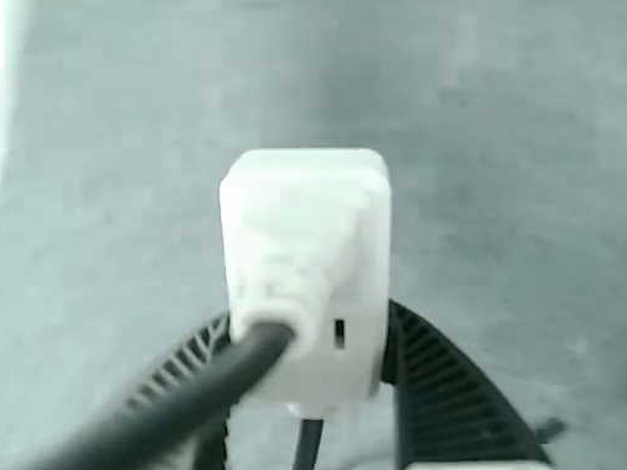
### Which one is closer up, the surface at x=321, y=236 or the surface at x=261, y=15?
The surface at x=321, y=236

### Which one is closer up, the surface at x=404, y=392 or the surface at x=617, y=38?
The surface at x=404, y=392

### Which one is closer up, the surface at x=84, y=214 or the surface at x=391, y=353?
The surface at x=391, y=353

